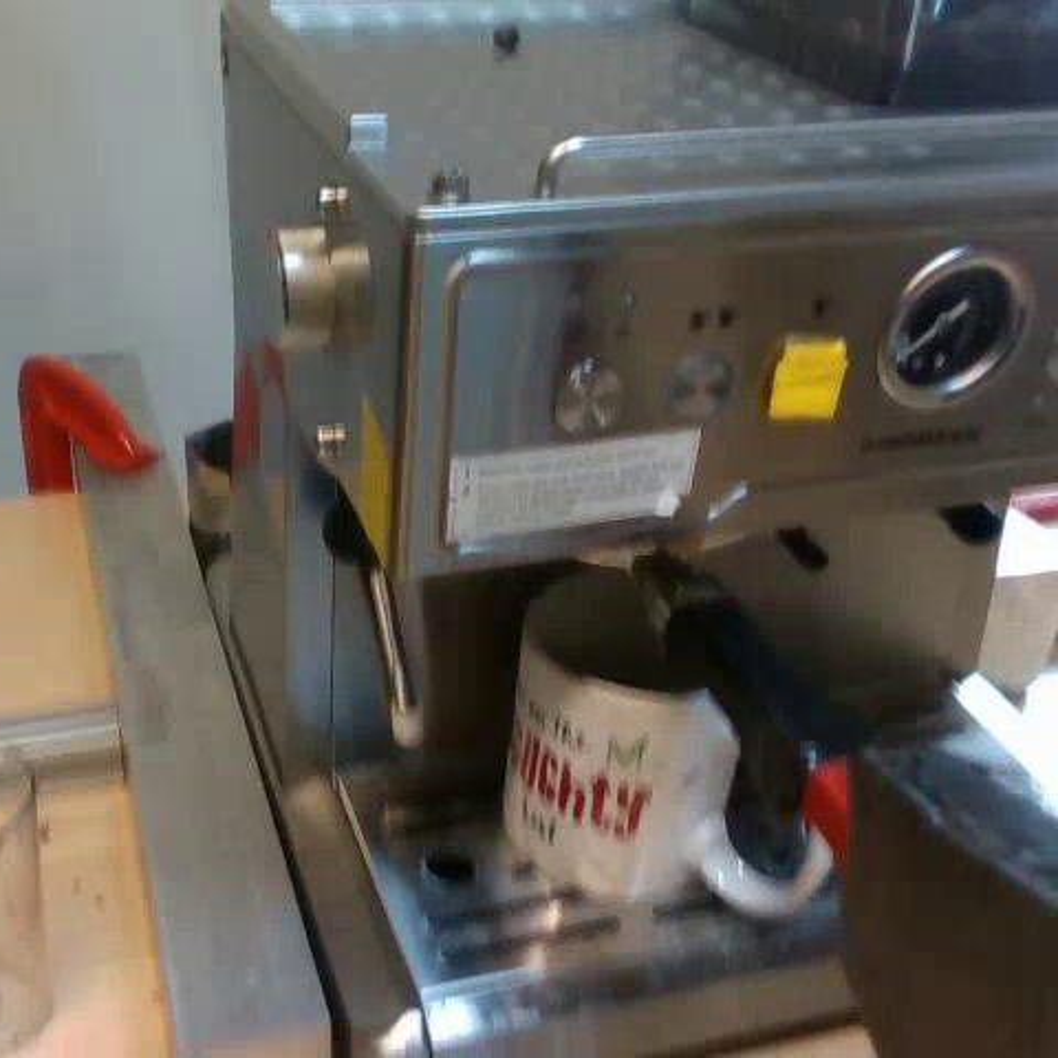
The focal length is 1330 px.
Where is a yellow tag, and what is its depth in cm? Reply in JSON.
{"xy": [810, 375], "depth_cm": 34.8}
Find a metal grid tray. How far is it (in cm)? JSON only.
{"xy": [452, 871], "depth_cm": 49.1}
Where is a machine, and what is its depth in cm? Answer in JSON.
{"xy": [530, 287], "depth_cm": 31.3}
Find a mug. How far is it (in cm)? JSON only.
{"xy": [607, 772], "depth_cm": 44.5}
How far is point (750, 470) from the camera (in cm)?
36.3
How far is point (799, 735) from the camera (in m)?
0.342
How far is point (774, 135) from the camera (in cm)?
34.2
